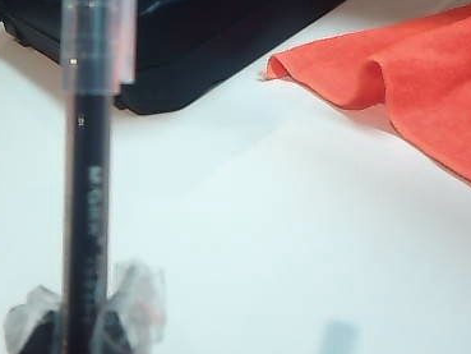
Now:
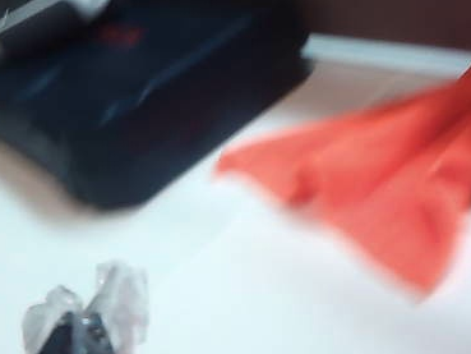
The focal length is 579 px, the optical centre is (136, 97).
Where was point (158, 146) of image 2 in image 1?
[202, 46]
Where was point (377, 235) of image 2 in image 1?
[450, 140]
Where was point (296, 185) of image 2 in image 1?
[356, 87]
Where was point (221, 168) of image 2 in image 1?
[270, 70]
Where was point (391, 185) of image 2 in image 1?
[467, 89]
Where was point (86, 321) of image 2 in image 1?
on the gripper
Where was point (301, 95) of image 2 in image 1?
out of view
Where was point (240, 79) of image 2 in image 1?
out of view
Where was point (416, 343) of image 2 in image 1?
out of view
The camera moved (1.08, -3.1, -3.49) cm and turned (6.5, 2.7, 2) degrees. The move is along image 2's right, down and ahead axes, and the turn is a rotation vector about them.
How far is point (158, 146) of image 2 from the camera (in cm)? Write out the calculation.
In image 1: (202, 46)
Lens distortion: small
Corrected for the turn = (202, 46) rotated by (-6.5, -2.7, -2) degrees = (174, 110)
Shift in y = 110 - 146 = -36 px
Pixels from centre = 110 - 97 = 13 px
Depth = (focal length × move down - pixels from centre × move ahead) / shift = (579 × (-3.1) - 13 × (-3.49)) / (-36) = (-1794.9 - (-45.37)) / (-36) = -1749.53 / (-36) = 48.6 cm
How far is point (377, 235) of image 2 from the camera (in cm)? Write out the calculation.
In image 1: (450, 140)
Lens distortion: small
Corrected for the turn = (450, 140) rotated by (-6.5, -2.7, -2) degrees = (422, 195)
Shift in x = 422 - 377 = 45 px
Pixels from centre = 422 - 136 = 286 px
Depth = (focal length × move right - pixels from centre × move ahead) / shift = (579 × 1.08 - 286 × (-3.49)) / 45 = (625.32 - (-998.14)) / 45 = 1623.46 / 45 = 36.1 cm
